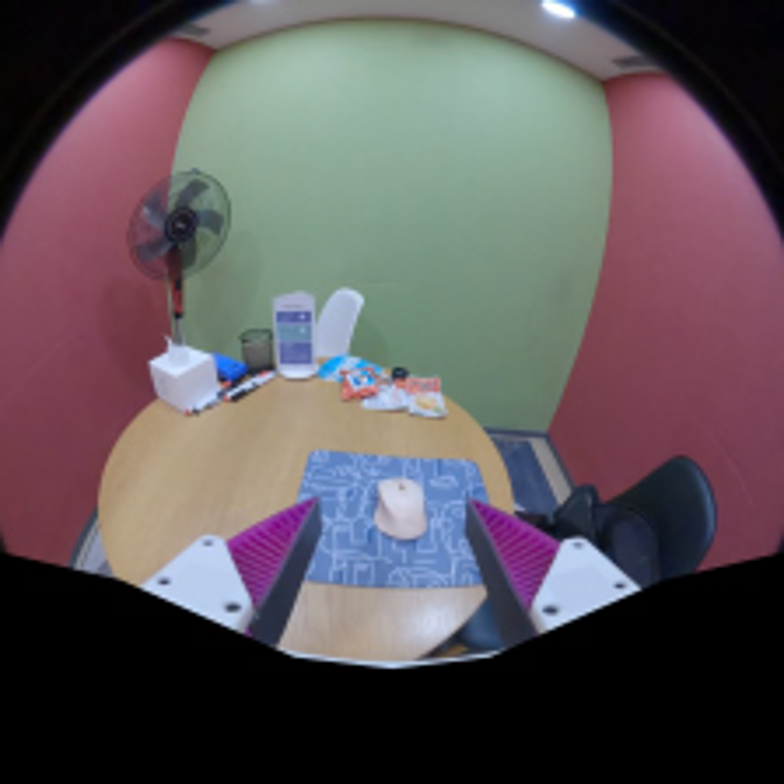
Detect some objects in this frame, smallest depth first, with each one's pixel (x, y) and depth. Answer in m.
blue patterned mouse pad: [351, 551]; 0.362 m
beige computer mouse: [400, 512]; 0.385 m
white tissue box: [190, 383]; 0.553 m
white display sign: [292, 313]; 0.674 m
black mesh pen holder: [257, 344]; 0.688 m
colorful snack packet: [432, 404]; 0.697 m
colorful snack packet: [390, 397]; 0.704 m
colorful snack packet: [358, 383]; 0.704 m
colorful snack packet: [418, 386]; 0.751 m
black electric fan: [183, 222]; 0.770 m
white chair: [334, 330]; 1.178 m

